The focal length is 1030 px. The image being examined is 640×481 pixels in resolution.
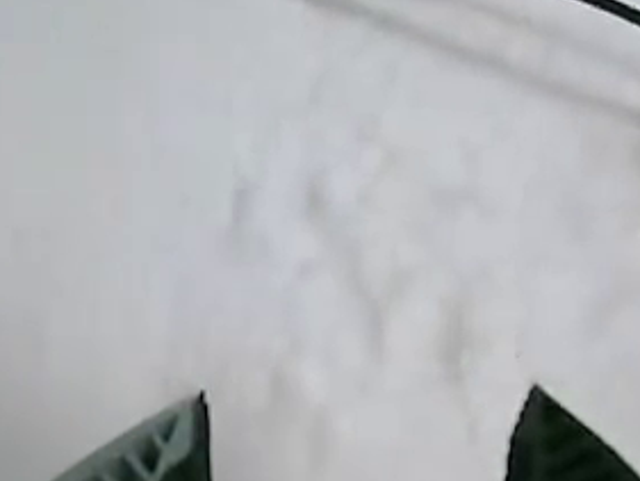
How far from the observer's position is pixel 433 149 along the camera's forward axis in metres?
0.233

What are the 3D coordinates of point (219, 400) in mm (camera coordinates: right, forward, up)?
(-21, 216, -33)

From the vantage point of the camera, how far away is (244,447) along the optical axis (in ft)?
0.693

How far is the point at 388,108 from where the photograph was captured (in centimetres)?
24.0

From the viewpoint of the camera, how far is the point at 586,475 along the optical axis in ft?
0.372

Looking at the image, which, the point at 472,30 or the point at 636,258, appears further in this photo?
the point at 472,30

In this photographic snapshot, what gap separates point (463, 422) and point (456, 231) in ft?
0.136

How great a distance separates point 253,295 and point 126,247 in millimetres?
33

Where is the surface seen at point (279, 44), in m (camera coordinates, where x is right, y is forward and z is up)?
(-0.010, 0.252, 0.048)

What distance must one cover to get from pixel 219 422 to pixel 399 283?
48 mm

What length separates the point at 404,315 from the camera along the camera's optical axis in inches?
8.58

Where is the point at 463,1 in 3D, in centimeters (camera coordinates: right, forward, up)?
(3.4, 24.9, 5.7)

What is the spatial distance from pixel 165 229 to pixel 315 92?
48 millimetres

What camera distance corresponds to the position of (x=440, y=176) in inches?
9.07

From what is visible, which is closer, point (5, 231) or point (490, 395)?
point (490, 395)

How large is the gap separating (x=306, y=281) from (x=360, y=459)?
4.0 cm

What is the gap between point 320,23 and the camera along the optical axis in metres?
0.253

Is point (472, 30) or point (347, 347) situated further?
point (472, 30)

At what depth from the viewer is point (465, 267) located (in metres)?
0.220

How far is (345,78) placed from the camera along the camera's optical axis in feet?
0.803

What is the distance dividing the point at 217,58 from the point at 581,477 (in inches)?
6.51
